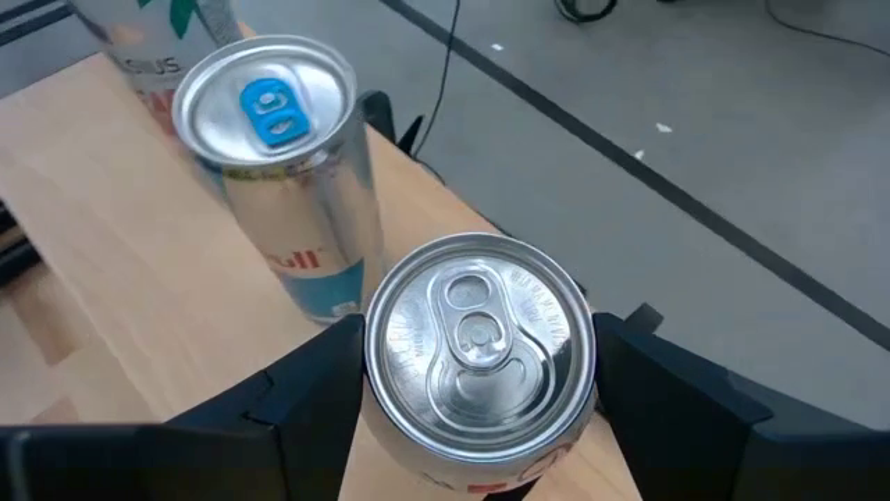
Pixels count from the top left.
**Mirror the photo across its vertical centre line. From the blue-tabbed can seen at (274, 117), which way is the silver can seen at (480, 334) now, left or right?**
Left

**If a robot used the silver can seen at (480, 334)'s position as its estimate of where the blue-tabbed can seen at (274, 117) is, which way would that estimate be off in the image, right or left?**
Right

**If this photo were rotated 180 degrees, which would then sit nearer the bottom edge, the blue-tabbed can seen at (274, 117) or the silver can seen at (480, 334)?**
The blue-tabbed can

